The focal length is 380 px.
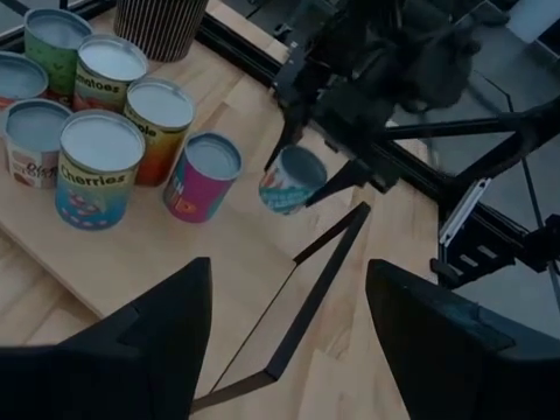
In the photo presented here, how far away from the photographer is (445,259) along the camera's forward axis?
71.2cm

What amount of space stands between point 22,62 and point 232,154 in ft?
0.746

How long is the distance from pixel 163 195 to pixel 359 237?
0.338 m

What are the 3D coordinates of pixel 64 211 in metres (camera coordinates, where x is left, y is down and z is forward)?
(0.202, 0.002, 0.344)

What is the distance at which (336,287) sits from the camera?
1.776 ft

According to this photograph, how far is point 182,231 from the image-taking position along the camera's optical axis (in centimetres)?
41.4

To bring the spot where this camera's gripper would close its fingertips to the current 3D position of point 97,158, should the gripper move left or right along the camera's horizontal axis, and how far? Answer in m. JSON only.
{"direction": "left", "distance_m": 0.152}

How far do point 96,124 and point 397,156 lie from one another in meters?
0.640

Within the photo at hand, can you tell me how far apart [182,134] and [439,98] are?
0.859ft

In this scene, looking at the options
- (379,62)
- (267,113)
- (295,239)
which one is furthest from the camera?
(267,113)

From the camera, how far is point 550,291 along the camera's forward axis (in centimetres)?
264.0

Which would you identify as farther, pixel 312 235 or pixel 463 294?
pixel 463 294

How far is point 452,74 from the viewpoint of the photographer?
389mm

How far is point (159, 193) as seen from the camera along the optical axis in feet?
1.398

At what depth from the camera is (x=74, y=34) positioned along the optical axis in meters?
0.388

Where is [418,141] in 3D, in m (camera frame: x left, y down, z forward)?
(-0.327, -0.162, 0.916)

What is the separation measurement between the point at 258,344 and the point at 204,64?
501 mm

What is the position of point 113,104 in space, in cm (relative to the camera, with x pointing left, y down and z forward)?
(16.9, -10.7, 37.6)

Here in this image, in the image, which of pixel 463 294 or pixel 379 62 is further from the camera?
pixel 463 294

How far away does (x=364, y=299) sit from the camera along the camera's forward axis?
556 millimetres

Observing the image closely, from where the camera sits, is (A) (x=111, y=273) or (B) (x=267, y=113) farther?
(B) (x=267, y=113)

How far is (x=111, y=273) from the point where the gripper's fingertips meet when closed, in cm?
29.3

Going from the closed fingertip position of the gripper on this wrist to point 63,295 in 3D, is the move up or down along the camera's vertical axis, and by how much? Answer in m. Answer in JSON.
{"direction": "down", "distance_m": 0.063}

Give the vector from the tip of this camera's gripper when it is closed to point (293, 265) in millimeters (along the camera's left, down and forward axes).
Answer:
(-11, 48, 357)

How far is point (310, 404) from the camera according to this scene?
16.77 inches

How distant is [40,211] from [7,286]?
0.244 ft

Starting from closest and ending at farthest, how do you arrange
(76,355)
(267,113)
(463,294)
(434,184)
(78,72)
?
(76,355) < (78,72) < (267,113) < (434,184) < (463,294)
